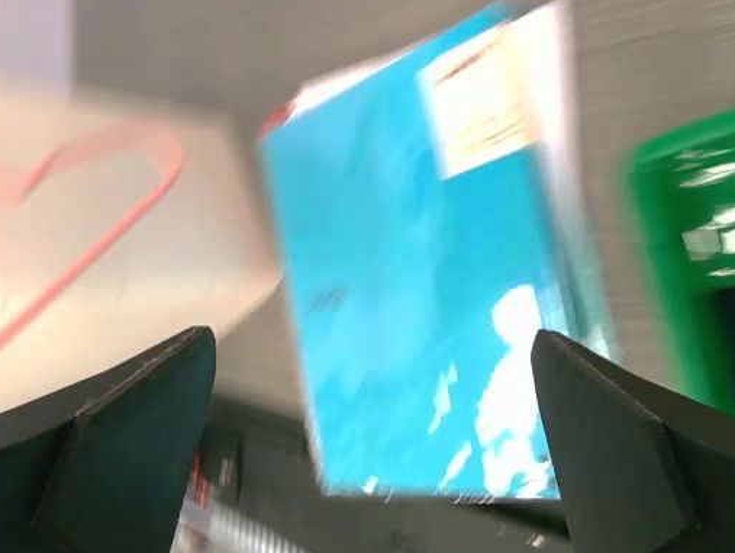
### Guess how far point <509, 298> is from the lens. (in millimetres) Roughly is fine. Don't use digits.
three hundred fifty-three millimetres

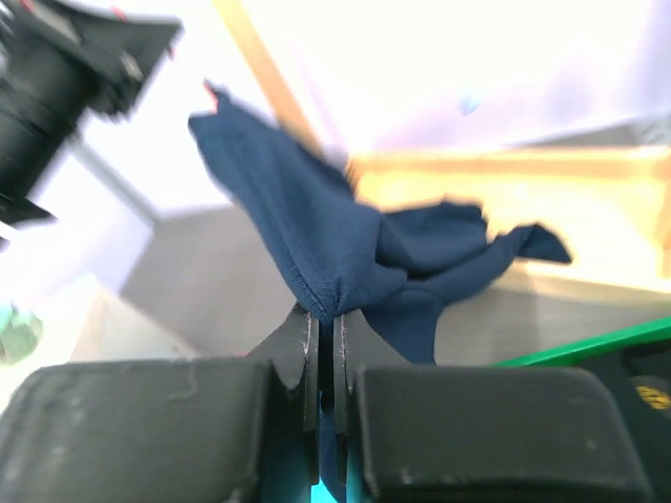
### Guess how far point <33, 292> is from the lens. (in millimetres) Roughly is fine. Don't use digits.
eight hundred thirty-nine millimetres

